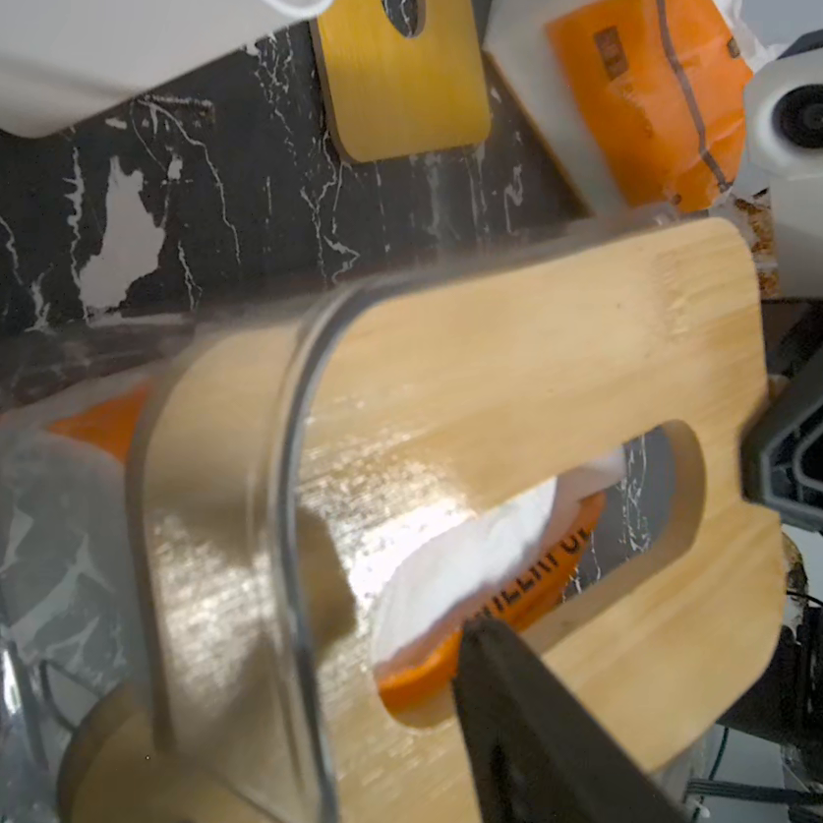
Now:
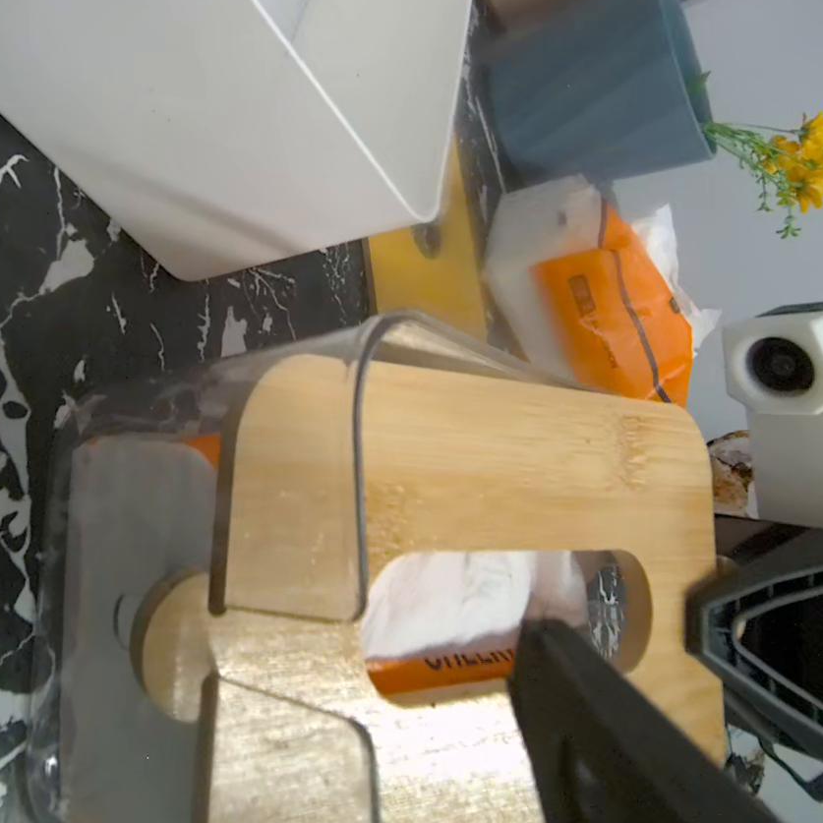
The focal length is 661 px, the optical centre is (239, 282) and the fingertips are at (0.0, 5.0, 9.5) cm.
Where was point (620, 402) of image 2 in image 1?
[654, 237]
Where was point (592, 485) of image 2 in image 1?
[627, 359]
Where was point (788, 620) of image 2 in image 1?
out of view
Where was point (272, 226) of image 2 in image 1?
[98, 74]
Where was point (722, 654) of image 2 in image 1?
[782, 492]
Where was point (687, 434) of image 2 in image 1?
[732, 247]
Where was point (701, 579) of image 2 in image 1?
[754, 413]
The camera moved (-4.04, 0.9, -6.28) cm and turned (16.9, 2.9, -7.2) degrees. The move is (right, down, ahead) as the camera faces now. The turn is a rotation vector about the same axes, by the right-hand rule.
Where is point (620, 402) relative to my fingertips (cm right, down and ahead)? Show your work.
Match in image 1: (654, 237)
Lens distortion: small, but non-square pixels can throw off triangulation
Estimated depth ≈ 20.4 cm
Right of the camera ≈ 11.8 cm
Down from the camera ≈ 3.5 cm
From the fingertips = (right, down, depth) − fingertips = (11.8, 3.5, 20.4) − (0.0, 5.0, 9.5) = (11.8, -1.5, 10.9) cm
Between the fingers? no
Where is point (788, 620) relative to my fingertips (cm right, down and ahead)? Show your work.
Match in image 1: out of view, so can't triangulate
Estimated depth ≈ 23.2 cm
Right of the camera ≈ 19.4 cm
Down from the camera ≈ 11.2 cm
From the fingertips = (right, down, depth) − fingertips = (19.4, 11.2, 23.2) − (0.0, 5.0, 9.5) = (19.4, 6.2, 13.7) cm
Between the fingers? no
